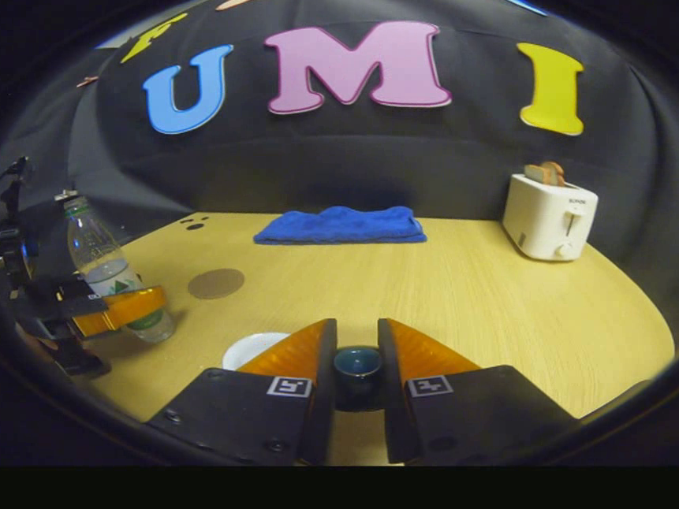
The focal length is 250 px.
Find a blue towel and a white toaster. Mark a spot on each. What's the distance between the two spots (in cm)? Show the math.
Blue towel: at (340, 225), depth ≈ 53.5 cm
White toaster: at (550, 216), depth ≈ 32.3 cm
Offset across the image ≈ 35.1 cm
Depth offset = 53.5 - 32.3 = 21.2 cm
Straight-line distance = √(offset across the image² + depth offset²) = √(35.1² + 21.2²) = 41.0 cm
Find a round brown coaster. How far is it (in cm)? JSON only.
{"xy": [216, 283], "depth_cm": 36.2}
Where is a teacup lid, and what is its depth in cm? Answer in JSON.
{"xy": [356, 362], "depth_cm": 10.2}
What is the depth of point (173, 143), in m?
0.53
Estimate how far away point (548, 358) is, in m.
0.18
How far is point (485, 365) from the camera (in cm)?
19.7
